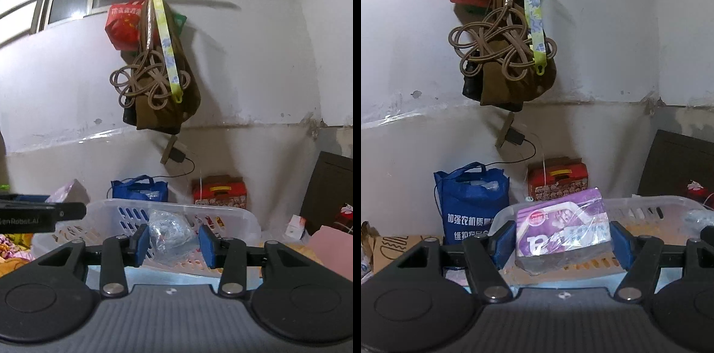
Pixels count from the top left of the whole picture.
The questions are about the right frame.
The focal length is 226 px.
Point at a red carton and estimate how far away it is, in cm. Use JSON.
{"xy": [559, 177], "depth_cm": 96.7}
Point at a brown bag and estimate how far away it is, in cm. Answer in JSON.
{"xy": [508, 59], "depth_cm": 53.4}
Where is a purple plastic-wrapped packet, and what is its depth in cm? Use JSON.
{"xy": [563, 226], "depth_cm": 13.9}
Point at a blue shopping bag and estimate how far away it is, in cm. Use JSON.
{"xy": [471, 207], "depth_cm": 70.1}
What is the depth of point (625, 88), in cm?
105.5
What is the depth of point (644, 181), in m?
1.222
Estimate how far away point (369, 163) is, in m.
0.596
